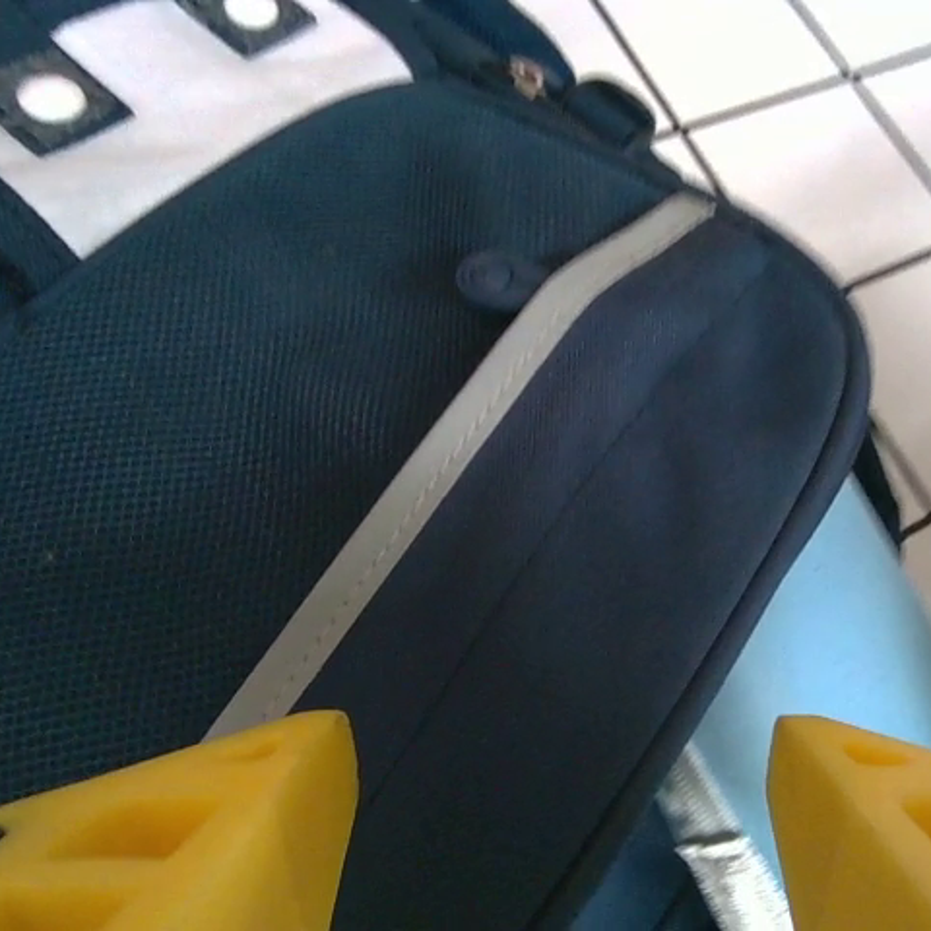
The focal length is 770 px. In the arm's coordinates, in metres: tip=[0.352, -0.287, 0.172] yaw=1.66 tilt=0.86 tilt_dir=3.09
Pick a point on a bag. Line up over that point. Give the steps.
Bag: pixel (365, 392)
Spot straight below the gripper: (476, 769)
Error right in the image ≈ -0.034 m
Error up in the image ≈ 0.071 m
Image right, in the arm's axes = (cos(yaw), sin(yaw)) = (cos(1.66), sin(1.66)) = (-0.089, 0.996)
Image up, in the arm's axes = (-sin(yaw), cos(yaw)) = (-0.996, -0.089)
Move = error right × image right + error up × image up = -0.034 × (-0.089, 0.996) + 0.071 × (-0.996, -0.089) = (-0.068, -0.040) m
Target = tip + move = (0.352, -0.287) + (-0.068, -0.040) = (0.284, -0.327) m
Length of the move = √((-0.068)² + (-0.040)²) = 0.079 m
Lined up already (within 0.02 m)? 0.079 ≥ 0.02, so no
